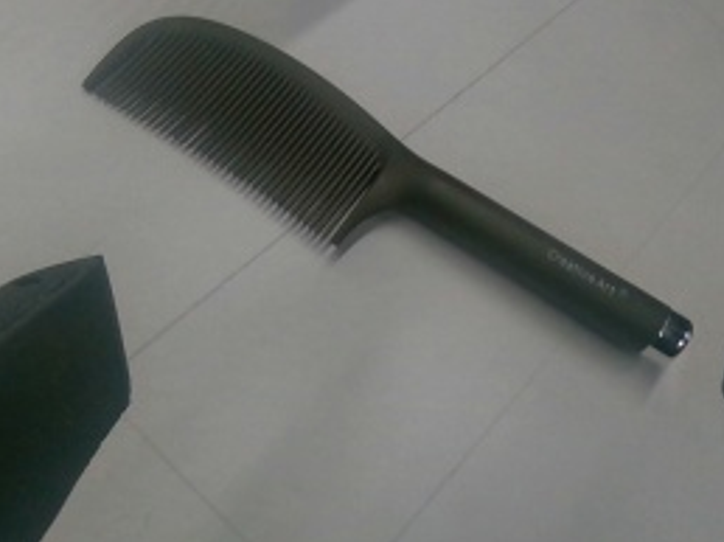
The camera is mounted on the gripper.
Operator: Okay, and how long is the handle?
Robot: 103 mm
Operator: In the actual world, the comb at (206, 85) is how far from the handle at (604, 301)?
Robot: 155 mm
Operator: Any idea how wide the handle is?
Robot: 18 mm
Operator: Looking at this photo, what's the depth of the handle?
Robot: 198 mm
